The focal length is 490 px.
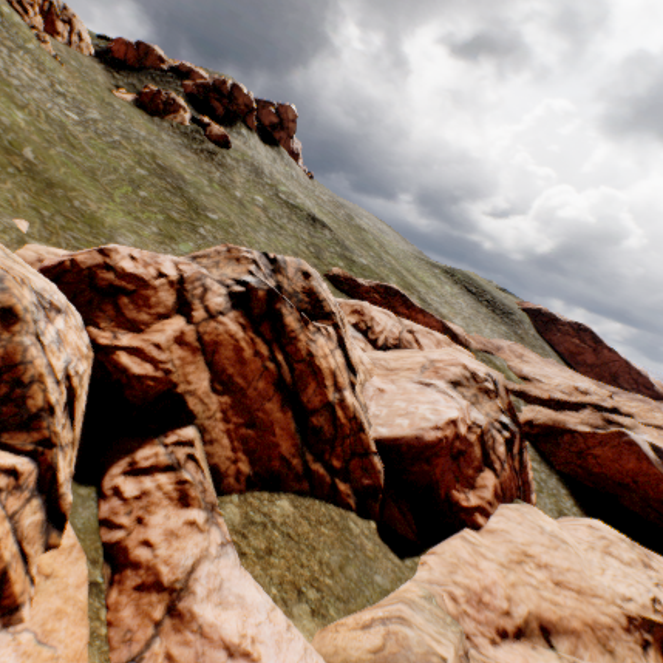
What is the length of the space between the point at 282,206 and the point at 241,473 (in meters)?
43.5

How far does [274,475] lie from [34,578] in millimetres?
9490

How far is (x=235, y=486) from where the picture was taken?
18992 mm

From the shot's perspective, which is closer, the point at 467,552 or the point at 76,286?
the point at 76,286

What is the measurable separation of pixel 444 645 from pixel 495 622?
5839 mm

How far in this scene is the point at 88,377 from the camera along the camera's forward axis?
16.5 meters

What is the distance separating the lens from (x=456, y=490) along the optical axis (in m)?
25.5

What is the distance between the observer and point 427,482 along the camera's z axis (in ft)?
81.8

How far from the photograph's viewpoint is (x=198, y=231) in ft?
123

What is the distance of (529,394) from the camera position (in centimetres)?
5075

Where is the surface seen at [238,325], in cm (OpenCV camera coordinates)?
(-396, -34, 2070)

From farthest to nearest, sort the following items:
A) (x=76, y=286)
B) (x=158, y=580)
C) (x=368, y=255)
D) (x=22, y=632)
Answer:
(x=368, y=255) → (x=76, y=286) → (x=158, y=580) → (x=22, y=632)

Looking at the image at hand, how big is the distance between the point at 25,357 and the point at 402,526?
17703 millimetres

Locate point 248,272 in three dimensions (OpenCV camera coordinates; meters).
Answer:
(-3.96, -2.83, 22.82)

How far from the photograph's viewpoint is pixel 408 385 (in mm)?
30251

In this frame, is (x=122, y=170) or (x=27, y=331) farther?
(x=122, y=170)

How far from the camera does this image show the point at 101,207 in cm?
3041

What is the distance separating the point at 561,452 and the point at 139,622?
37679mm

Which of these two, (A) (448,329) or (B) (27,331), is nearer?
(B) (27,331)

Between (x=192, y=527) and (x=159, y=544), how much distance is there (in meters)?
0.99

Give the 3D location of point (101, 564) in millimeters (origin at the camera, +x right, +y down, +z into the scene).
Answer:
(-6443, 6426, 13949)

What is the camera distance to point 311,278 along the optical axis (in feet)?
86.3

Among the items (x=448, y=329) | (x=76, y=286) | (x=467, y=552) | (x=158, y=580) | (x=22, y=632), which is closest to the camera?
(x=22, y=632)
